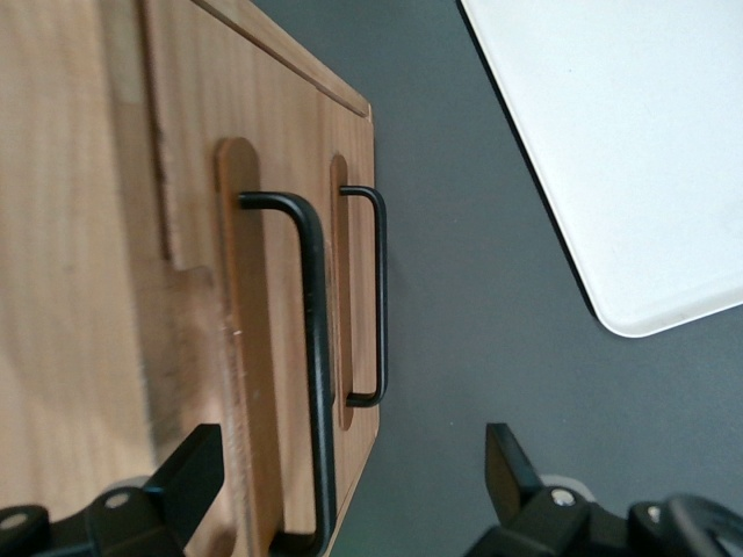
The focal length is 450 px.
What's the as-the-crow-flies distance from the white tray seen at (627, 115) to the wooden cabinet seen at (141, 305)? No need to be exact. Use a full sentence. The Euclidean distance from the white tray seen at (627, 115) to the wooden cabinet seen at (141, 305) measures 410 mm.
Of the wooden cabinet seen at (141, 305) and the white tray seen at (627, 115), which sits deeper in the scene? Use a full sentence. Of the wooden cabinet seen at (141, 305) and the white tray seen at (627, 115), the one farther from the camera is the white tray.
